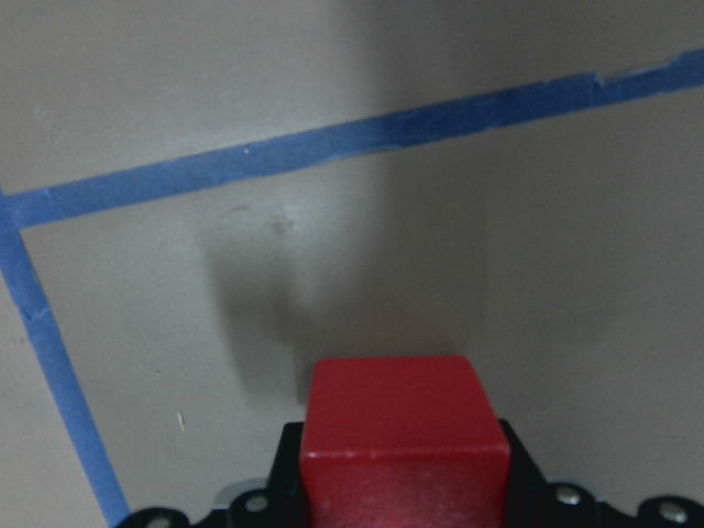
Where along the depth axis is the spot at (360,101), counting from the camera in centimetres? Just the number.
14.0
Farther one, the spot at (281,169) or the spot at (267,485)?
spot at (281,169)
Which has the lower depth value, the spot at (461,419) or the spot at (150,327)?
spot at (461,419)
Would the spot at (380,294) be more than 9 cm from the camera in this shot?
yes
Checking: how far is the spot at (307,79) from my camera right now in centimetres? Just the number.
13.8
